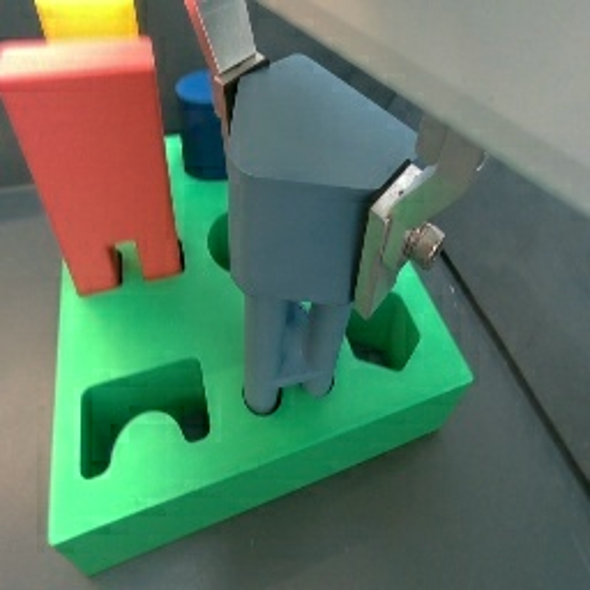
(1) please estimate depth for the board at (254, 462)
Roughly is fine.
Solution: 7in
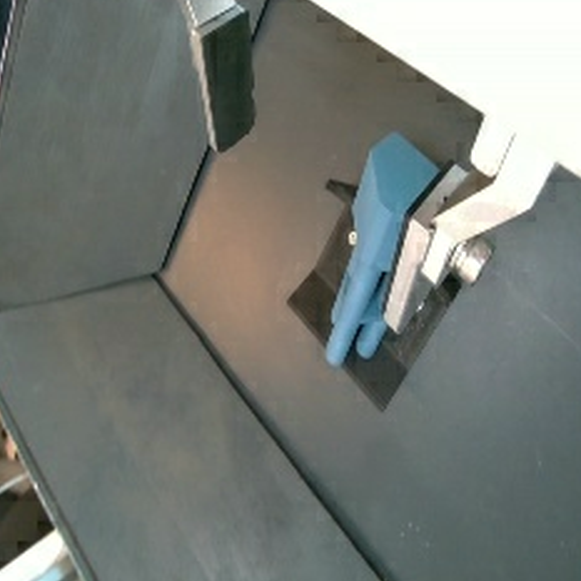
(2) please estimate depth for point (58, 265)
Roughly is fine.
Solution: 19in
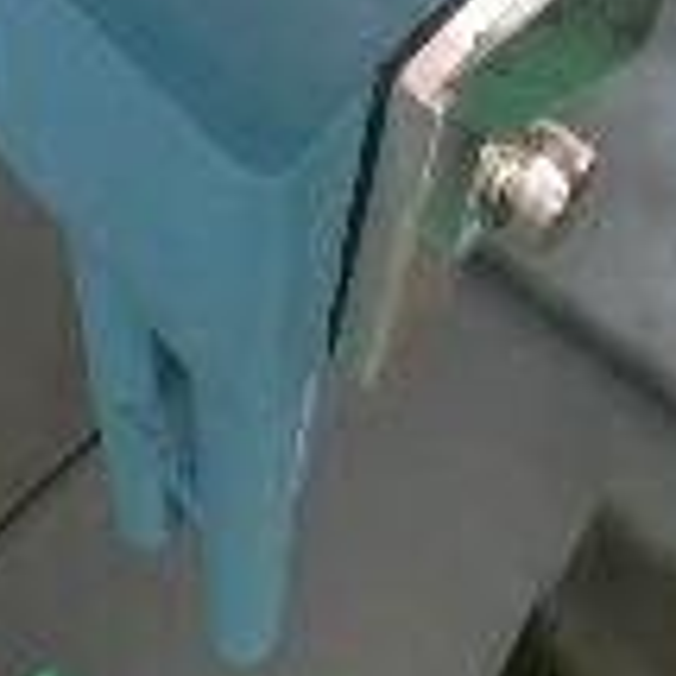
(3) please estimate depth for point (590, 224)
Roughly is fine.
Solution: 25in
